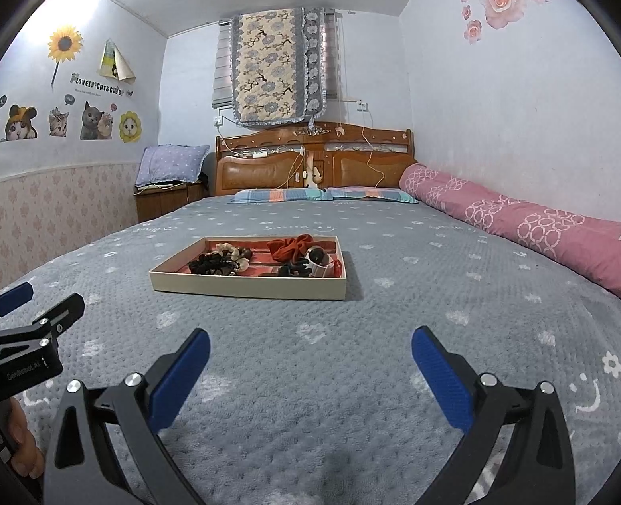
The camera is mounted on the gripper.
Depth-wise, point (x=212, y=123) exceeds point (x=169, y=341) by 1.7 m.
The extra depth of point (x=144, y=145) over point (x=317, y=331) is 1.5 m.
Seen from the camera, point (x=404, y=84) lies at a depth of 1.8 m.
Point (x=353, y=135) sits 2.0 m from the camera.
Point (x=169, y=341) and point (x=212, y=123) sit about 2.3 m from each other.
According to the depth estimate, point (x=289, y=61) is 1.7 m from the camera.
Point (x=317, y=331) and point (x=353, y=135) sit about 2.1 m from each other.
